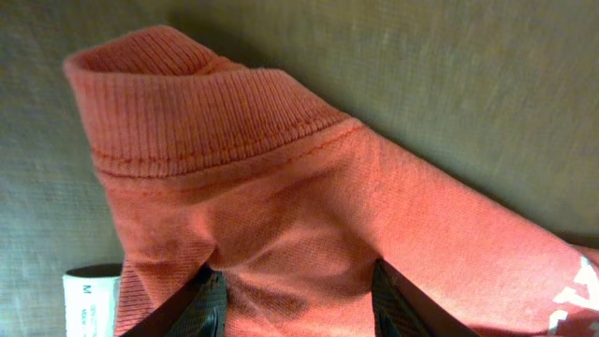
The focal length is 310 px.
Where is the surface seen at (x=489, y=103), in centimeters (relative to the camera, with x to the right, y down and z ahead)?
(7.1, -2.5, 11.3)

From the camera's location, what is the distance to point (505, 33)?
107 millimetres

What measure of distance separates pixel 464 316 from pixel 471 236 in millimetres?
41

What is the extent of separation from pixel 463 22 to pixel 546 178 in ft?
0.258

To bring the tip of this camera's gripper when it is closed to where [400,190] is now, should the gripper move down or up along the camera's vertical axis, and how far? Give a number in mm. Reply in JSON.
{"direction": "up", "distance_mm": 27}

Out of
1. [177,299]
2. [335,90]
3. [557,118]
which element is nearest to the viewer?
[177,299]

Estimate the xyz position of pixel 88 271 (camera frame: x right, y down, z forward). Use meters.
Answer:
(-0.064, 0.031, 0.091)

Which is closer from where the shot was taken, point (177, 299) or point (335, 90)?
point (177, 299)

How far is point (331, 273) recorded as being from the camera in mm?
96

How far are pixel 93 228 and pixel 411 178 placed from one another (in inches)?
3.92

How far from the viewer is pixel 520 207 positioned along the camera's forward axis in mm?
131

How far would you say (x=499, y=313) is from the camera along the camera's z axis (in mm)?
134

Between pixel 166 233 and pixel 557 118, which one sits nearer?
pixel 166 233

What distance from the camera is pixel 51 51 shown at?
76mm

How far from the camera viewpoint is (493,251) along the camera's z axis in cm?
12.0

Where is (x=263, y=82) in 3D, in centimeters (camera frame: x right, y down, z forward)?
(-0.9, -2.2, 7.7)

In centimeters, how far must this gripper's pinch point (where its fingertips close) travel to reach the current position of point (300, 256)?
0.8

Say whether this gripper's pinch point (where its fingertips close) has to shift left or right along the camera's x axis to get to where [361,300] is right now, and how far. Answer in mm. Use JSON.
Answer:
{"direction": "right", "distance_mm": 22}

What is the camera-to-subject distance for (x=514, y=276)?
0.127 meters

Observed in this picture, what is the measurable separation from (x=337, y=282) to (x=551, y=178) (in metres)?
0.108

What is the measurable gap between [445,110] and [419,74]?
17 mm

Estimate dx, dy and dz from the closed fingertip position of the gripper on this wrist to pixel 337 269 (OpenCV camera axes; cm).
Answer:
(1.3, -0.2, 0.1)

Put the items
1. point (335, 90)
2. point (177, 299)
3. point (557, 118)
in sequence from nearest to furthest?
1. point (177, 299)
2. point (335, 90)
3. point (557, 118)

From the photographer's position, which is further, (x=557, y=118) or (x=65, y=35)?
(x=557, y=118)

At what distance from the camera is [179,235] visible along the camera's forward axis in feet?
0.260

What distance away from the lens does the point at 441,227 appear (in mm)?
110

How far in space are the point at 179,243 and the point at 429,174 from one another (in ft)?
0.267
